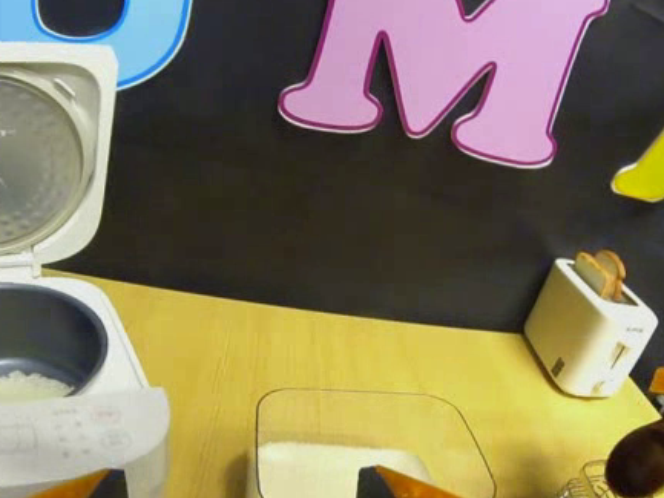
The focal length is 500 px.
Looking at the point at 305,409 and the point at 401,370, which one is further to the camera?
the point at 401,370

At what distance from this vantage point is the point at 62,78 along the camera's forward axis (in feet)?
1.127

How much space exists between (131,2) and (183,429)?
0.521m

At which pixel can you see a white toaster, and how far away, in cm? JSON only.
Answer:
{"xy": [588, 327], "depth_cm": 63.3}

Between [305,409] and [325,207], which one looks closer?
[305,409]

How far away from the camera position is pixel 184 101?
0.507m

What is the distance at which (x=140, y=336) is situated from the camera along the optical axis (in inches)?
23.99

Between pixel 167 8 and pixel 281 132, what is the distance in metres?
0.204

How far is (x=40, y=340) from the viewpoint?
1.415 ft

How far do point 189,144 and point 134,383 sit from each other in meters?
0.328

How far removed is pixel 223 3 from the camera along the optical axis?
440 mm

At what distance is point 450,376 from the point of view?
679mm

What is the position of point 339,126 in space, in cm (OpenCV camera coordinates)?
(1.2, -15.8, 54.3)

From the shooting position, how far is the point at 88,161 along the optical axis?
40.6 cm

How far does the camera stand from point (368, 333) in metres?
0.744

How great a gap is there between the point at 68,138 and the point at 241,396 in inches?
14.89

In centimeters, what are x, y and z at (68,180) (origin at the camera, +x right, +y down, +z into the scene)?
(-24.3, -7.6, 40.6)

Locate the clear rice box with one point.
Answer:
(312, 489)

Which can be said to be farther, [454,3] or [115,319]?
[454,3]

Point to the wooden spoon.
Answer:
(644, 457)
